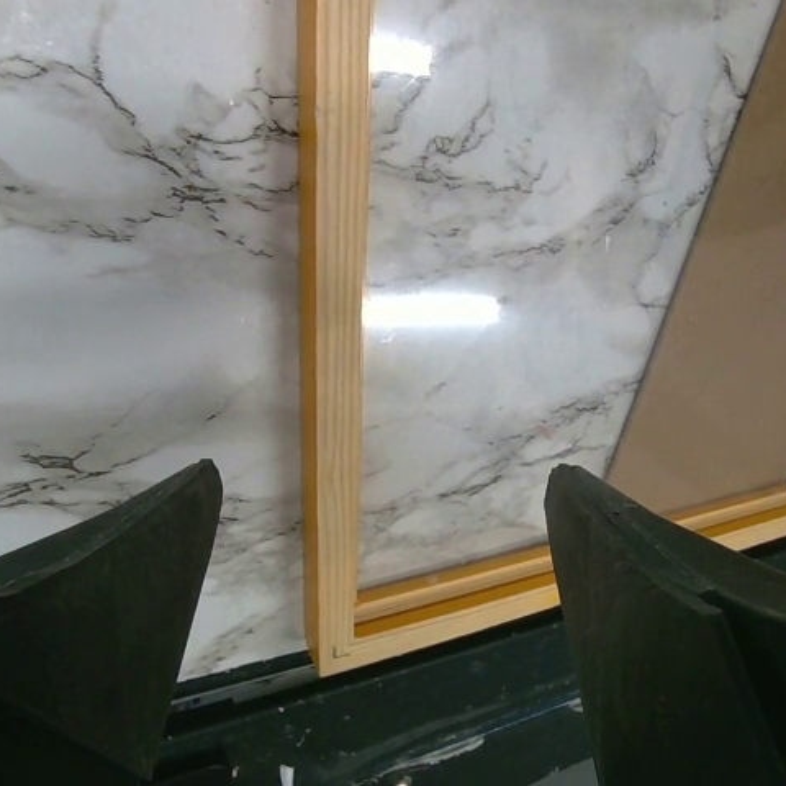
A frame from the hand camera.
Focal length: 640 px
Compared with the jaws, the pane at pixel (x=549, y=140) is off to the right.
The fingertips would draw level with the pane at pixel (x=549, y=140) after a forward move of one hundred thirty-five millimetres.
